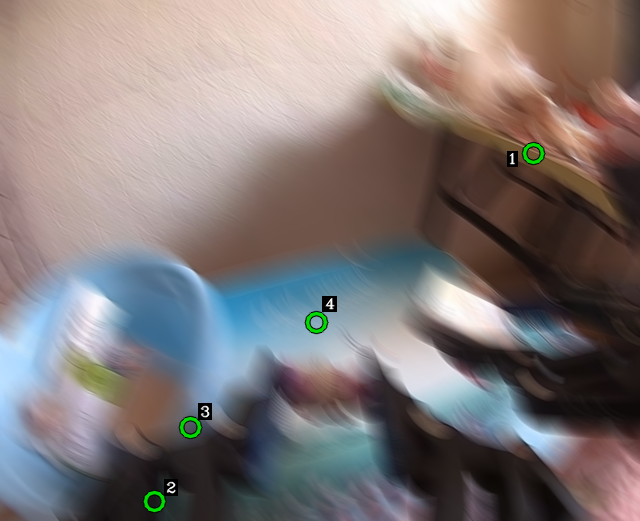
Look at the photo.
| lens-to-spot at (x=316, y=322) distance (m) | 0.31 |
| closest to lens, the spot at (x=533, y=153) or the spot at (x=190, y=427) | spot at (x=190, y=427) |
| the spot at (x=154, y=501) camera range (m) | 0.05 |
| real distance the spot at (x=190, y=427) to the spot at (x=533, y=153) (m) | 0.49 |
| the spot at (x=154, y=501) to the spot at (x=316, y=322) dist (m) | 0.27 |
